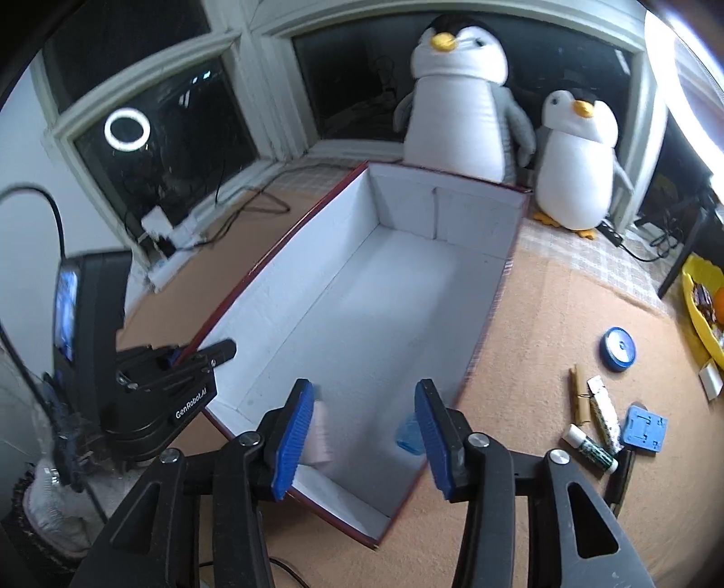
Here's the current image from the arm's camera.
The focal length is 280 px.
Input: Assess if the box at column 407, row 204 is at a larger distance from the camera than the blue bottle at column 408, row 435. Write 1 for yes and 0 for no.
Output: 1
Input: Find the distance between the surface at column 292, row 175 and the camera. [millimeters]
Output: approx. 535 mm
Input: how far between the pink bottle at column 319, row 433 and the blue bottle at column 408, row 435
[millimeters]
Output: approx. 79 mm
